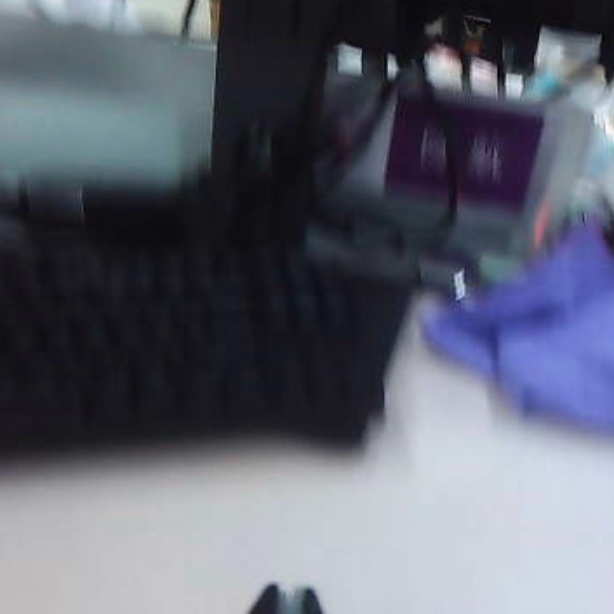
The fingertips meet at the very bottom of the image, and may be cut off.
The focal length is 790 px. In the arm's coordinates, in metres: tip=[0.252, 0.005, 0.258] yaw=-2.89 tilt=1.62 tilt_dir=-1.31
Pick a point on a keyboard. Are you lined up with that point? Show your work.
Keyboard: pixel (75, 353)
Going straight down, the gripper lands: below the picture
Offset right in the picture ≈ -0.140 m
Offset up in the picture ≈ 0.308 m
Picture right, in the arm's axes = (cos(yaw), sin(yaw)) = (cos(-2.89), sin(-2.89)) = (-0.969, -0.249)
Picture up, in the arm's axes = (-sin(yaw), cos(yaw)) = (0.249, -0.969)
Move = offset right × picture right + offset up × picture up = -0.140 × (-0.969, -0.249) + 0.308 × (0.249, -0.969) = (0.212, -0.264) m
Goal = tip + move = (0.252, 0.005) + (0.212, -0.264) = (0.464, -0.259) m
Length of the move = √(0.212² + (-0.264)²) = 0.339 m
Lined up (within 0.02 m)? 0.339 ≥ 0.02, so no
